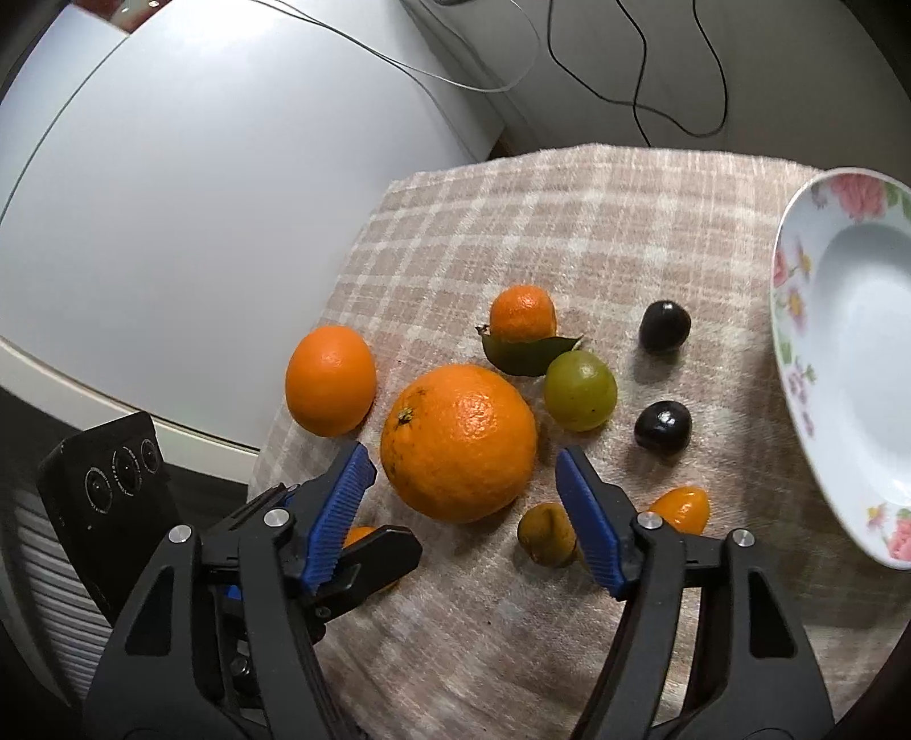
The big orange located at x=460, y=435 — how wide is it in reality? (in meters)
around 0.068 m
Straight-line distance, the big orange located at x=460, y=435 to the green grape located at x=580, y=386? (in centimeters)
around 5.2 cm
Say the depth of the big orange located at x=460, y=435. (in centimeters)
around 13.3 cm
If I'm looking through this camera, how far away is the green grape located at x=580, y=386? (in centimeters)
around 13.6 cm
